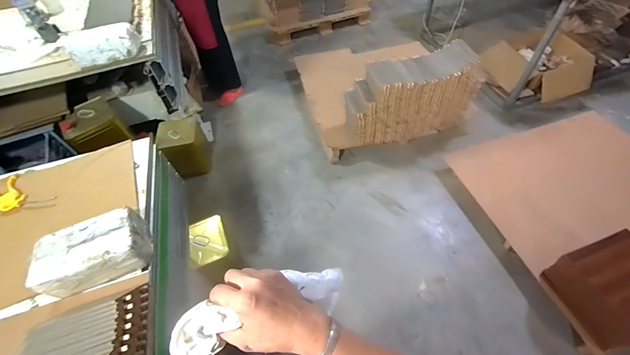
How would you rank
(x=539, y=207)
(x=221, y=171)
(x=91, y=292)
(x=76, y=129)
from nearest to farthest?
1. (x=91, y=292)
2. (x=76, y=129)
3. (x=539, y=207)
4. (x=221, y=171)

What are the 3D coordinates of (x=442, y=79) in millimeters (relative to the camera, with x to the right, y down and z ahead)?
(726, -554, 1638)

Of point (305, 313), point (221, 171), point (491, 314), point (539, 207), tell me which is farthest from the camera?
point (221, 171)

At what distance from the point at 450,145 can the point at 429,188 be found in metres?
0.48

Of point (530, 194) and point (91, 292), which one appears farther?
point (530, 194)

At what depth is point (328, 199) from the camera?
1.99 metres

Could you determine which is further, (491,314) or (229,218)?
(229,218)

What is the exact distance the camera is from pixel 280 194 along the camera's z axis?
180.9 cm

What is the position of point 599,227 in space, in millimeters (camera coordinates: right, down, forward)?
(1603, 280, 1577)

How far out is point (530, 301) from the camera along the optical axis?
1.40 m

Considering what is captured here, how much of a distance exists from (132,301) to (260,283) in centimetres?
40.0

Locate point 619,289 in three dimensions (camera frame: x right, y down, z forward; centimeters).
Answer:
(119.9, 44.1, 109.8)

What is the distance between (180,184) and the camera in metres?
1.15

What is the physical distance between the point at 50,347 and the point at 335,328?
0.53 meters

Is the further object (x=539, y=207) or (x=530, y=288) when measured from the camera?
(x=539, y=207)

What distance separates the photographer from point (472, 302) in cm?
137.0

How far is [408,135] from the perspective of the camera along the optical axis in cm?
201.7

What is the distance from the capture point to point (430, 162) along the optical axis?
198.2 cm

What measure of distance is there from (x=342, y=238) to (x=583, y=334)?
45.88 inches

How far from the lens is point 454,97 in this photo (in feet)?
5.84

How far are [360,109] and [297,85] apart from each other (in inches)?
44.38

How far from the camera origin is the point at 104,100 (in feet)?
5.65

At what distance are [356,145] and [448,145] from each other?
2.397 feet
